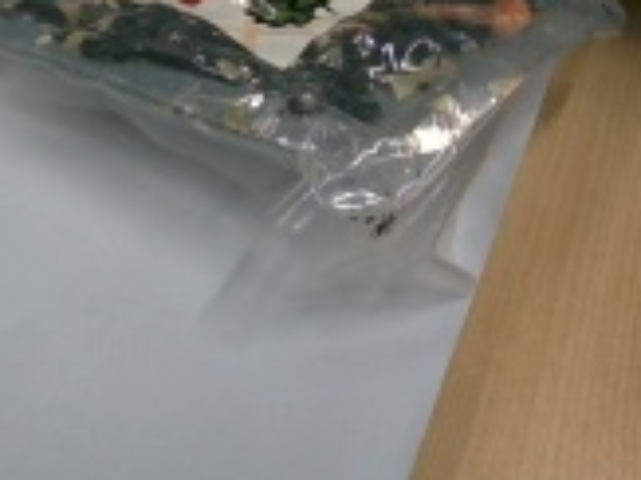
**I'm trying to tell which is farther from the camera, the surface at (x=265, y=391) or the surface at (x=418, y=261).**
The surface at (x=418, y=261)

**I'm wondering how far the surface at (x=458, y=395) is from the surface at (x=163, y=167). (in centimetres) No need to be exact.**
10cm

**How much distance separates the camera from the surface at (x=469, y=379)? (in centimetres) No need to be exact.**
22cm

